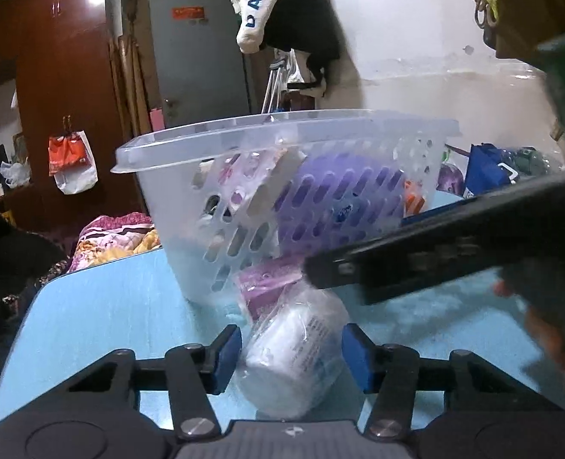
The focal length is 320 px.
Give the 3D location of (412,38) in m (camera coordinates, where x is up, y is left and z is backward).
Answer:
(0.671, -0.435, -0.889)

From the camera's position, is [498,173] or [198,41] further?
[198,41]

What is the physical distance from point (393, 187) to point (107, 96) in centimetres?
227.9

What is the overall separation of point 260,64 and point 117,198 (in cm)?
153.5

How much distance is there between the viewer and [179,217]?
0.21 m

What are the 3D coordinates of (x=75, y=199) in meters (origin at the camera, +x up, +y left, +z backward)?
(0.258, 1.522, -1.987)

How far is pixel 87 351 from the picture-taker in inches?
7.49

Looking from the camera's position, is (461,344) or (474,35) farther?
(474,35)

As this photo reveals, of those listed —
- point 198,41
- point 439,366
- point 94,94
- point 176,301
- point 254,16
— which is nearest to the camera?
point 439,366

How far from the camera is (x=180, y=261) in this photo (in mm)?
227

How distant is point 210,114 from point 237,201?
254.6 centimetres

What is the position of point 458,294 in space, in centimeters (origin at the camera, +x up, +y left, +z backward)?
(-4.8, -13.7, -21.8)

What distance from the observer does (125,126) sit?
2077 millimetres

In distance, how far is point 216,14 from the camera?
2212mm

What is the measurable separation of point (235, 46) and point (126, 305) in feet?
8.90

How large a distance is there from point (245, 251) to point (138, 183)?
2239mm

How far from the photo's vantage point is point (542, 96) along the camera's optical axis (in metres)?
0.55

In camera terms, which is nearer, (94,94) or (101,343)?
(101,343)

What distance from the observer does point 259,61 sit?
2392 mm

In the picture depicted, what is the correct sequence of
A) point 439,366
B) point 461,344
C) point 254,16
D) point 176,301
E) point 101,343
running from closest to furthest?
point 439,366 → point 461,344 → point 101,343 → point 176,301 → point 254,16

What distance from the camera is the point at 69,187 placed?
6.203 feet

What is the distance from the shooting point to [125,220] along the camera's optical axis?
113.4cm

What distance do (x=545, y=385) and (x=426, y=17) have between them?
109.0cm
